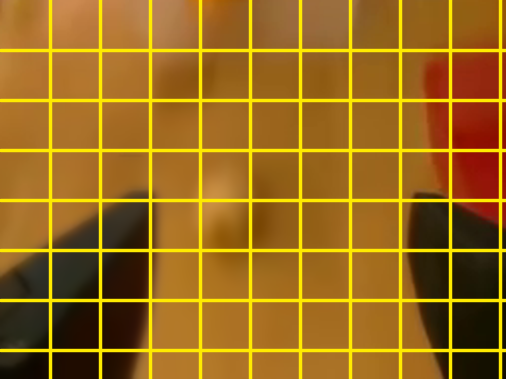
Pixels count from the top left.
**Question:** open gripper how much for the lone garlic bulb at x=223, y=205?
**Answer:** roughly 1.6 inches

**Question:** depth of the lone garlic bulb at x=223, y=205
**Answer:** roughly 15.3 inches

